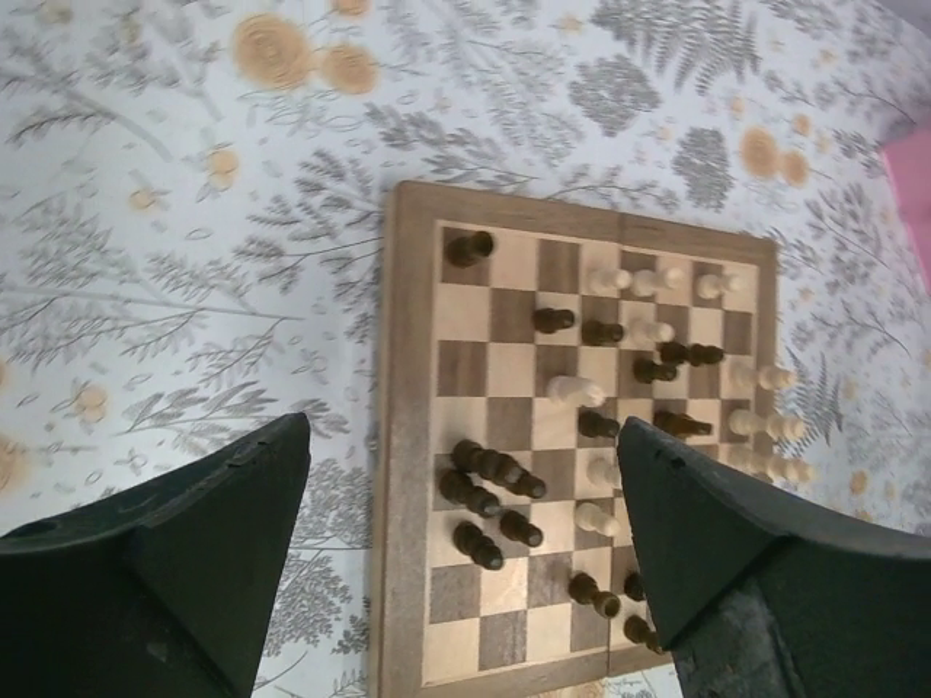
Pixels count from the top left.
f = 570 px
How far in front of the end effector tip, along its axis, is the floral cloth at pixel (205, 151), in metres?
Around 0.179 metres forward.
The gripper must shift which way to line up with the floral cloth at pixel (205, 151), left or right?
My answer: left.
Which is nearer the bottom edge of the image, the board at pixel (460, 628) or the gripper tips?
The board at pixel (460, 628) is nearer the bottom of the image than the gripper tips.
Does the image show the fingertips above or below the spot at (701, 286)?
In the image, the fingertips are below the spot at (701, 286).
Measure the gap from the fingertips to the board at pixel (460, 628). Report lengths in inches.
About 8.2 inches from the board at pixel (460, 628).
